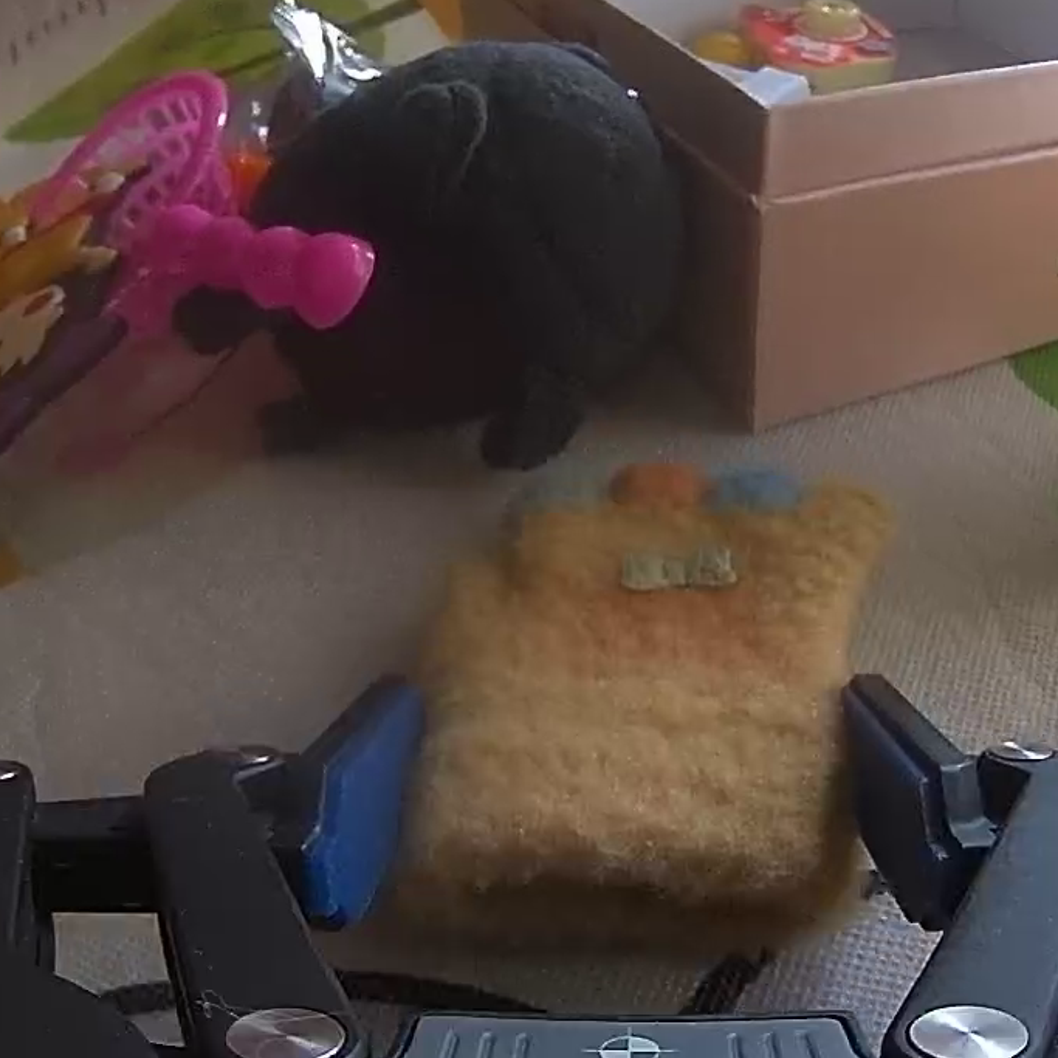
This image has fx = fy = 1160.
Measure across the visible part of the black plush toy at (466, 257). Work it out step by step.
True size ≈ 6.7 cm
Edge pixels: (466, 44), (466, 417)
Size in the image = 417 − 44 = 373 px
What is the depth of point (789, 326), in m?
0.215
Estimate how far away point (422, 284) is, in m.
0.190
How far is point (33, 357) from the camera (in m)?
0.207
